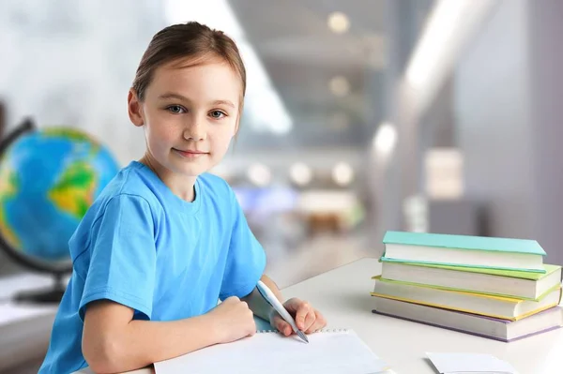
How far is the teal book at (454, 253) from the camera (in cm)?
75.6
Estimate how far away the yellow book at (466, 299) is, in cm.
72.8
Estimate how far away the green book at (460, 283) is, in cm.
72.9
